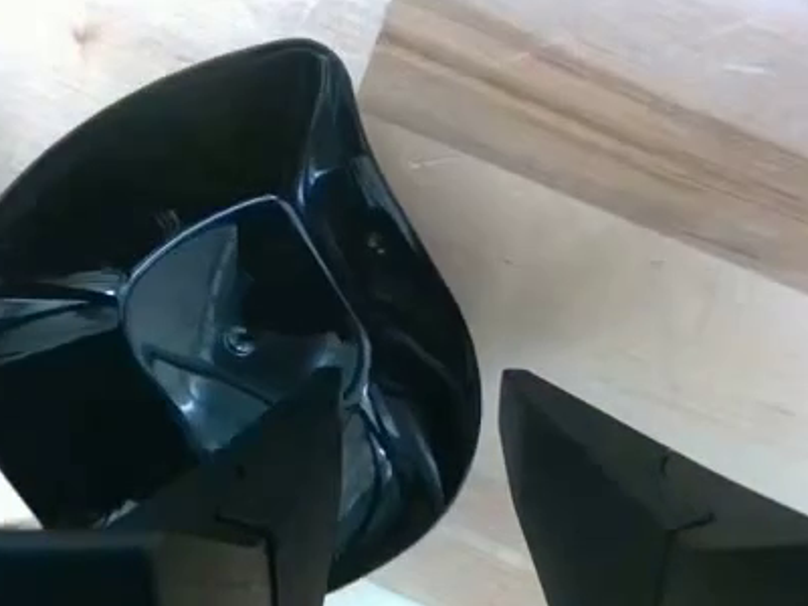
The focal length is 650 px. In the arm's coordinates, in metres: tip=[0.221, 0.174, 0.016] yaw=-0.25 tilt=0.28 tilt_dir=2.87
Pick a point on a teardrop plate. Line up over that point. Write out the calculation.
Teardrop plate: pixel (219, 360)
Where the gripper would land: (423, 390)
Gap right in the picture ≈ -0.033 m
Gap up in the picture ≈ 0.005 m
Picture right, in the arm's axes = (cos(yaw), sin(yaw)) = (cos(-0.25), sin(-0.25)) = (0.969, -0.247)
Picture up, in the arm's axes = (-sin(yaw), cos(yaw)) = (0.247, 0.969)
Move = gap right × picture right + gap up × picture up = -0.033 × (0.969, -0.247) + 0.005 × (0.247, 0.969) = (-0.031, 0.013) m
Goal = tip + move = (0.221, 0.174) + (-0.031, 0.013) = (0.190, 0.187) m
Length of the move = √((-0.031)² + 0.013²) = 0.034 m
Lined up to begin with (within 0.02 m)? 0.034 ≥ 0.02, so no
